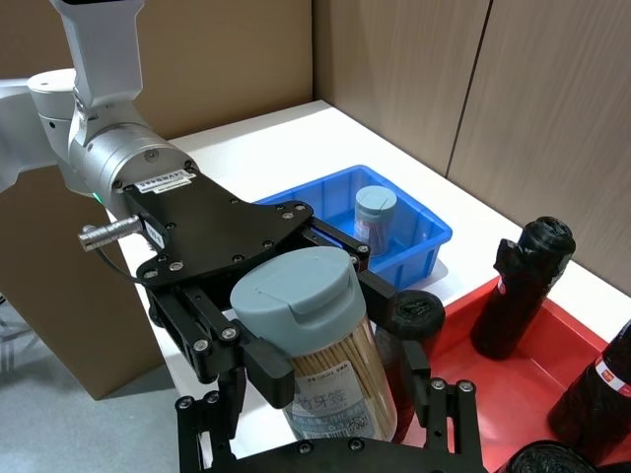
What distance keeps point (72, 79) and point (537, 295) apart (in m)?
0.399

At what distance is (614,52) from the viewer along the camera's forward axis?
0.393 meters

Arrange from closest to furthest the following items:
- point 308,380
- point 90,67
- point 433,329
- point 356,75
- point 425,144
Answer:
1. point 308,380
2. point 90,67
3. point 433,329
4. point 425,144
5. point 356,75

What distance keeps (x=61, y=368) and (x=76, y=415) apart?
165 mm

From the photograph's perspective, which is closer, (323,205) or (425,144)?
(323,205)

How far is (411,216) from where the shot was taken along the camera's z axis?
486 mm

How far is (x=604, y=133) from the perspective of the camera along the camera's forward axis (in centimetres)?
42.6

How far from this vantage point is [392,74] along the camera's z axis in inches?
26.27

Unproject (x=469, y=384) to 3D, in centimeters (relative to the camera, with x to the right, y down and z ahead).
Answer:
(5.6, 5.3, 14.0)

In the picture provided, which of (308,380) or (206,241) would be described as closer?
(308,380)

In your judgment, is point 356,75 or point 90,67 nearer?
point 90,67

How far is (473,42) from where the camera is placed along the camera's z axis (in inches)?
20.41

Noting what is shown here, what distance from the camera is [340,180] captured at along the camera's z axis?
1.756 feet

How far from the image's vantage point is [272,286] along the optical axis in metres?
0.144

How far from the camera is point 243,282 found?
15.6 centimetres

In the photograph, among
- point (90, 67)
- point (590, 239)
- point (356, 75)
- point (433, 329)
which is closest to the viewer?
point (90, 67)

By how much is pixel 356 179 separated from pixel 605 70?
0.301 metres

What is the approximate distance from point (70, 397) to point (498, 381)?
3.623 ft

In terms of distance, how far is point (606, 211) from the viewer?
455mm

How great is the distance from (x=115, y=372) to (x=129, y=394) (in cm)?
7.5

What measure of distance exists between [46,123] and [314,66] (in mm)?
681

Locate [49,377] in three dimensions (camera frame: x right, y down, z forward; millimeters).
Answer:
(-742, 397, 1082)

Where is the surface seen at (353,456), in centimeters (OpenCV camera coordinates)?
(1.2, 6.4, 11.2)
